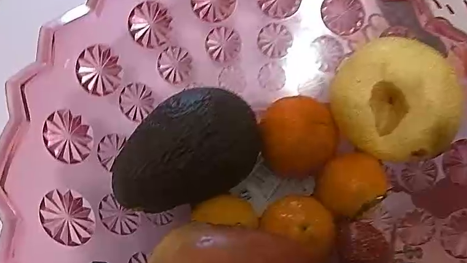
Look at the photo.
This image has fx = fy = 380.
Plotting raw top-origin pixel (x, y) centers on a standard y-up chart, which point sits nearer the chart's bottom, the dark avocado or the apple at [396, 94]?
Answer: the apple
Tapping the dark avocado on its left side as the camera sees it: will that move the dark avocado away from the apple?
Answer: no
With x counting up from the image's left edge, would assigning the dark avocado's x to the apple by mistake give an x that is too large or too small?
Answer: too small
